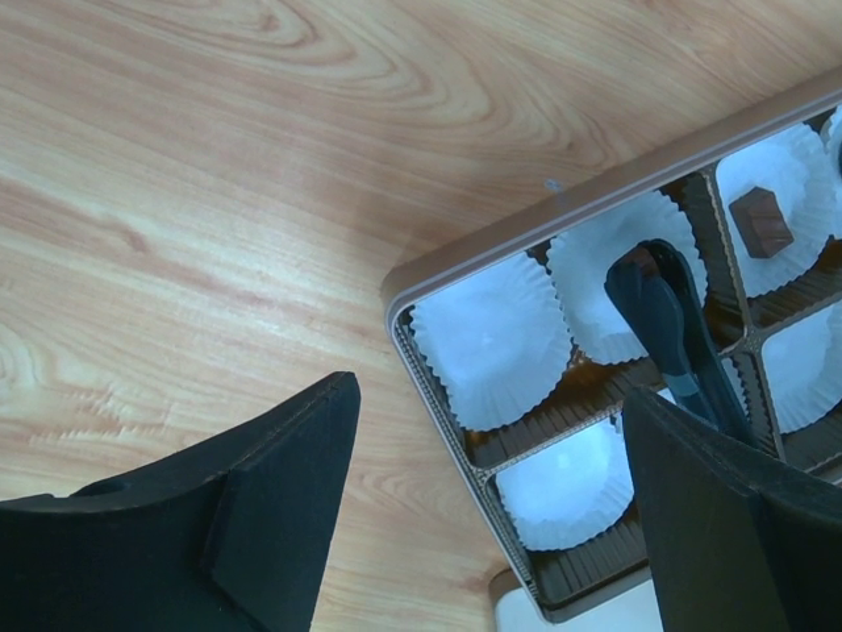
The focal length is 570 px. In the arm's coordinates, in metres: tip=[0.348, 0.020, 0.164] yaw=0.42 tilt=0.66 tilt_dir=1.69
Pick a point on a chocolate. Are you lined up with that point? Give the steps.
Chocolate: pixel (754, 210)
Where the gripper would land if lowered vertically: (429, 292)
Offset right in the image ≈ 0.172 m
Offset up in the image ≈ 0.042 m
Image right, in the arm's axes = (cos(yaw), sin(yaw)) = (cos(0.42), sin(0.42)) = (0.913, 0.408)
Image up, in the arm's axes = (-sin(yaw), cos(yaw)) = (-0.408, 0.913)
Move = offset right × image right + offset up × image up = 0.172 × (0.913, 0.408) + 0.042 × (-0.408, 0.913) = (0.140, 0.109) m
Target = tip + move = (0.348, 0.020) + (0.140, 0.109) = (0.488, 0.129) m
Length of the move = √(0.140² + 0.109²) = 0.177 m
Lined up (within 0.02 m)? 0.177 ≥ 0.02, so no
